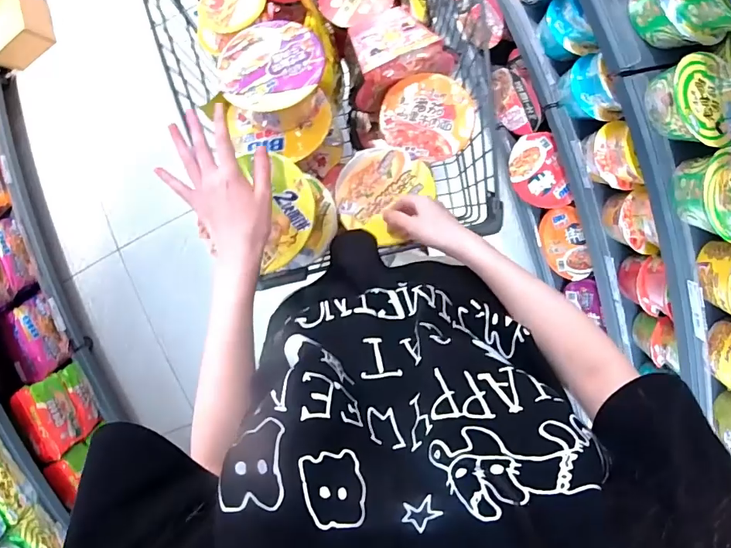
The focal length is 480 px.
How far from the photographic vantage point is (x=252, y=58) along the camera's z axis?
0.539 meters

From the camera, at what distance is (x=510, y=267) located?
462 millimetres

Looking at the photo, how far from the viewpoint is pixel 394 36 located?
0.589 m

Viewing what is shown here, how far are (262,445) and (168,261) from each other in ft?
4.002

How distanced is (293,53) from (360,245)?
25.9 centimetres

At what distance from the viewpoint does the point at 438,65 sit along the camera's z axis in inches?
24.73

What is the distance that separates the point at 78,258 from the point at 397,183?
1.188 meters

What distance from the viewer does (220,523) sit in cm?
19.8

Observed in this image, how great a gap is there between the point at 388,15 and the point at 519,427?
1.941 feet

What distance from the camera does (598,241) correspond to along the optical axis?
0.905 metres

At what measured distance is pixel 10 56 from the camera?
1.143 meters

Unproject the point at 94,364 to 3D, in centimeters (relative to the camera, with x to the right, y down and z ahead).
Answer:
(-87.4, 26.6, 132.4)

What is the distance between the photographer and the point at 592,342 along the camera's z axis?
36.5 centimetres

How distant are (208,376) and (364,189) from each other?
338mm

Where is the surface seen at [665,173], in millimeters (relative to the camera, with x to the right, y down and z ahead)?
(434, -160, 589)

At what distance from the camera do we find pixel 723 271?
53.5cm

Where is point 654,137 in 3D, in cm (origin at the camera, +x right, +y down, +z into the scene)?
(41.3, -21.0, 58.1)

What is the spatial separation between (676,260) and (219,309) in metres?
0.641
